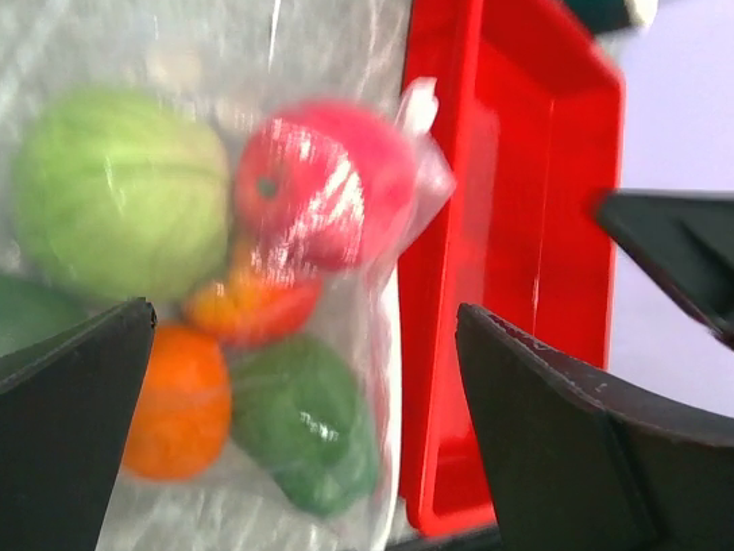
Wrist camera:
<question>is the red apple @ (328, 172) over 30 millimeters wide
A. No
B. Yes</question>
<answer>B. Yes</answer>
